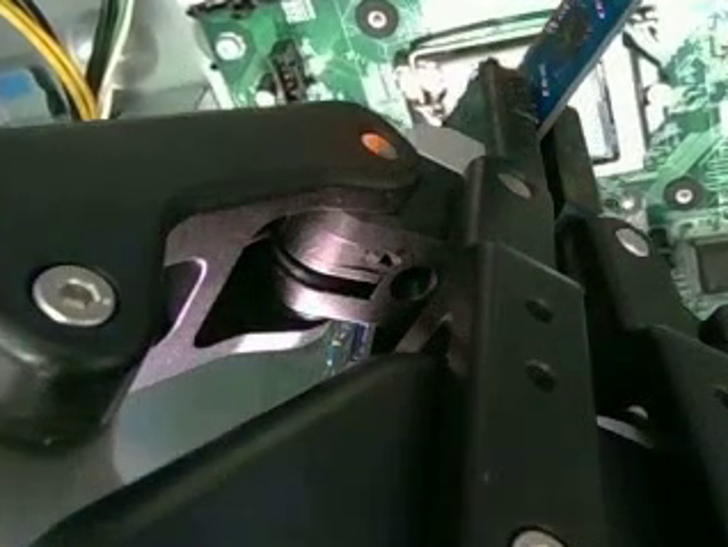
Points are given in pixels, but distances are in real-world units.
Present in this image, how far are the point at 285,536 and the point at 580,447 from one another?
2.7 cm

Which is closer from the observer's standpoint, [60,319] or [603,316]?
[60,319]

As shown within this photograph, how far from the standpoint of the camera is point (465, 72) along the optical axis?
246 mm

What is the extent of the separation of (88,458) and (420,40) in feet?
0.630

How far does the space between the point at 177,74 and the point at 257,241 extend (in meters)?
0.177

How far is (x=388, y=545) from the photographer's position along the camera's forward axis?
0.235ft

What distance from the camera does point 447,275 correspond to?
0.106 metres

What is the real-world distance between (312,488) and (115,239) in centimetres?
2.8

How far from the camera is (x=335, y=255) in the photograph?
0.115 meters

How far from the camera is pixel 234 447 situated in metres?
0.074

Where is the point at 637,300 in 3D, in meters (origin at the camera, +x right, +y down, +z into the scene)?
(0.034, 0.003, 0.112)

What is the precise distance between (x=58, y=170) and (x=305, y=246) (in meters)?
0.035

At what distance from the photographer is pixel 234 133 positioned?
0.340ft

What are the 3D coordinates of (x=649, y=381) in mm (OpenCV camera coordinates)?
(31, 12, 99)

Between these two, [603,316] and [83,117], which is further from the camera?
[83,117]

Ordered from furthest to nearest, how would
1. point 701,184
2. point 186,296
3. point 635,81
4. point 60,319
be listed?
point 701,184 → point 635,81 → point 186,296 → point 60,319

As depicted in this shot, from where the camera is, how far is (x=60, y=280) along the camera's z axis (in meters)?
0.077

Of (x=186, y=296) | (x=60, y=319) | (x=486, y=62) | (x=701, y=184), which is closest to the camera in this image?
(x=60, y=319)

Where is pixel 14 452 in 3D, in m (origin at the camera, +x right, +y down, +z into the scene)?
(-0.027, 0.014, 0.076)

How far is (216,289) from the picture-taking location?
4.18 inches

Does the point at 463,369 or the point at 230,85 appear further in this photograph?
the point at 230,85

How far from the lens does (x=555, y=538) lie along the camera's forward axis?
0.069m
